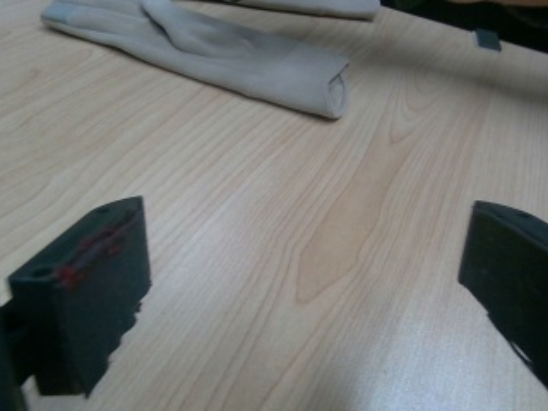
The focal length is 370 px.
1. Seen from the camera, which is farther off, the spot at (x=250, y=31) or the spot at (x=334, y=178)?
The spot at (x=250, y=31).
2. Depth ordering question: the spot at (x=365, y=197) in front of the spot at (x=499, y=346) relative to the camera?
No.
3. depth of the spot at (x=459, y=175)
Around 214 millimetres.
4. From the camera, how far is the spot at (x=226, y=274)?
Around 152 millimetres.
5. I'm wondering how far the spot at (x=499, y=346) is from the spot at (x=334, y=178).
Around 104 millimetres.
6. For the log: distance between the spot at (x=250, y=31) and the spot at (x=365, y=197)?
Around 175 millimetres.
